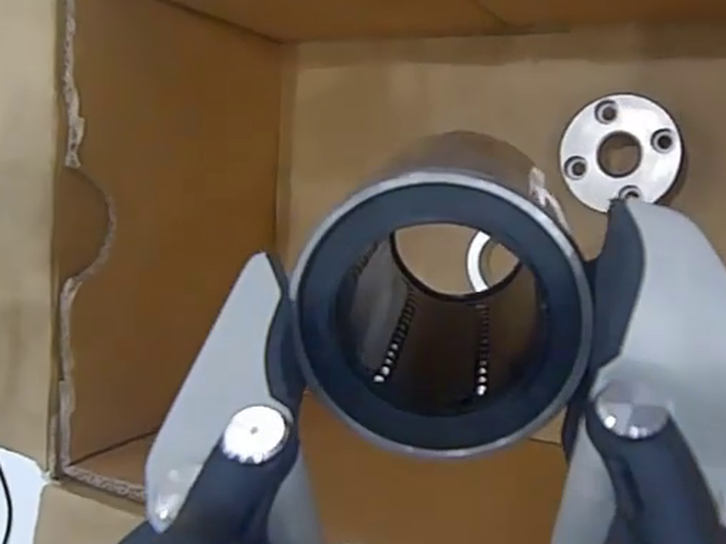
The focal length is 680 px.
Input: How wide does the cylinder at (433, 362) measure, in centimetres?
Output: 5 cm
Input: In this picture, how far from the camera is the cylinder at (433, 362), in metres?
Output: 0.13 m
